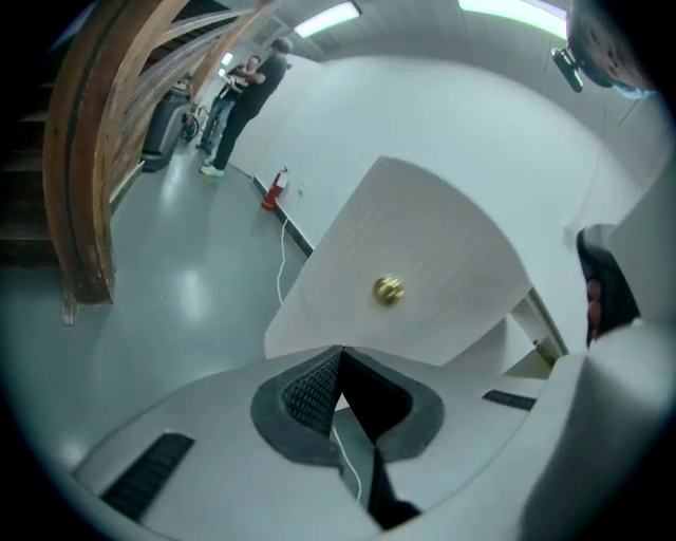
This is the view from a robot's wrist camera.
Let me know the depth of the red extinguisher at pixel (276, 191). Report lengths in meters. A rough figure will do. Just the number.
1.5
How far does the spot at pixel (257, 284) lie from the point of view of this shot? Report lengths in meters. A rough figure will do. Just the number.
0.8
What's the camera depth reading for the spot at pixel (306, 194)? Report lengths in meters. A rough figure will do. Just the number.
1.4
If I'm looking through this camera, how far away is the spot at pixel (200, 210)? Report lengths in meters. A rough figure will do. Just the number.
0.9
Looking at this photo, what's the depth of the spot at pixel (322, 192)? Report lengths in meters. A rough figure will do. Just the number.
1.3
What is the depth value of the spot at pixel (303, 186)? Report lengths in meters. A rough figure will do. Just the number.
1.4
I want to know how far the spot at pixel (320, 146) is from the camera. Report lengths in meters. A rough figure will do. Just the number.
1.3
Tell me how far it is between the red extinguisher at pixel (276, 191) and the spot at pixel (257, 284). Report lengths in meters. A rough figure will do. Just the number.
1.1
